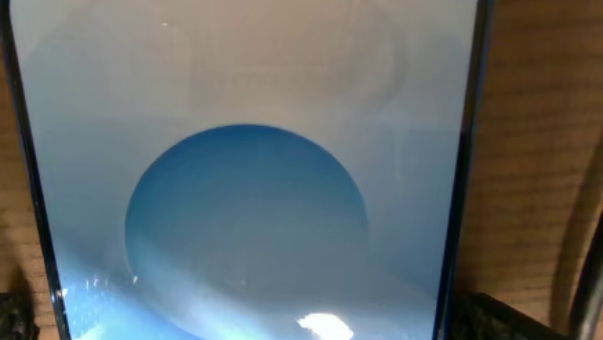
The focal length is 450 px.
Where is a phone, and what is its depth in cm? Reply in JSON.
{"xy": [247, 71], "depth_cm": 7.0}
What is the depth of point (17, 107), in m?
0.074
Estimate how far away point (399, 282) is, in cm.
8.1
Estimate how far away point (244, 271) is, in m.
0.079
